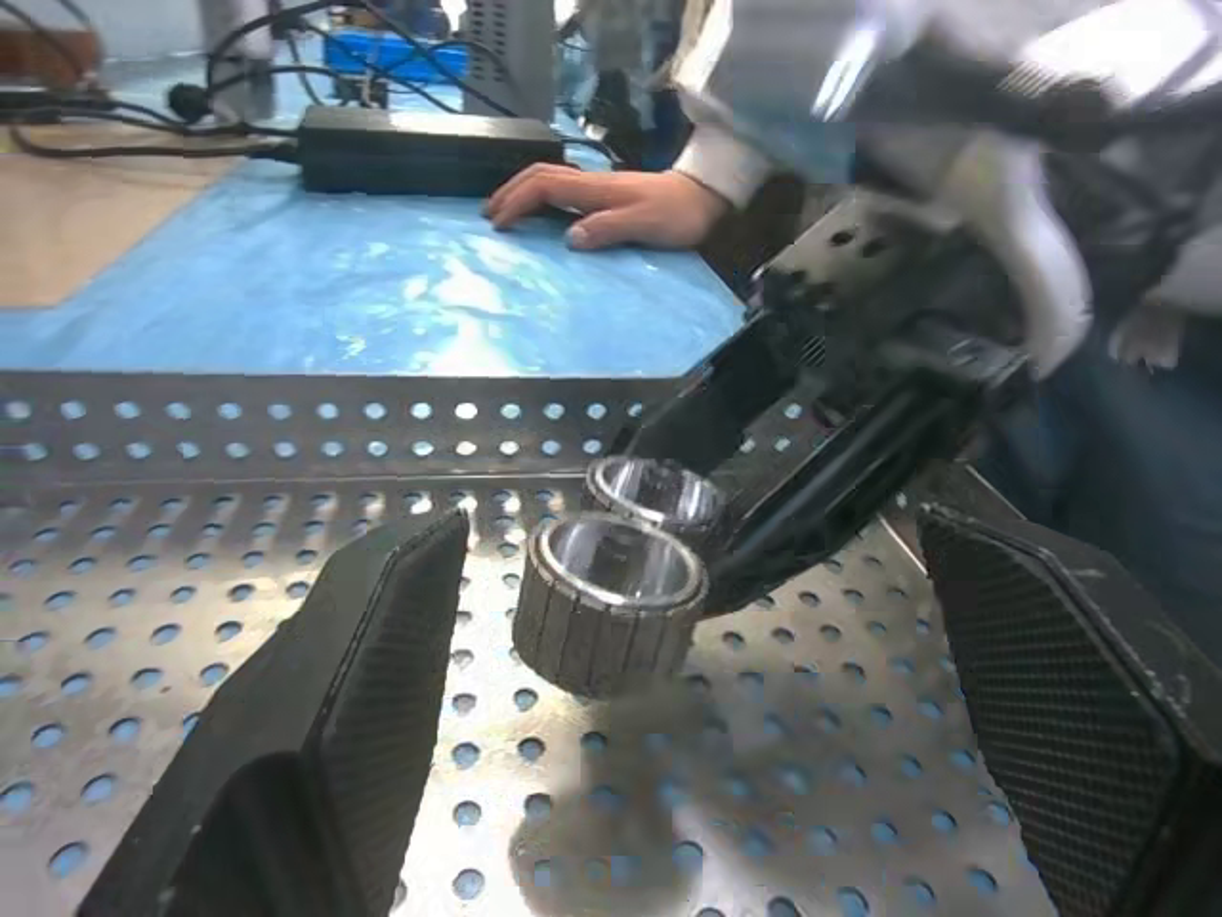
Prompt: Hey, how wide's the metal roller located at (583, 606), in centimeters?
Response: About 3.5 centimeters, judging by the image.

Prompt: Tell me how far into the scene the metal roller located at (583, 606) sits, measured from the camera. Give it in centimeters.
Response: The camera is 14.0 centimeters from the metal roller located at (583, 606).

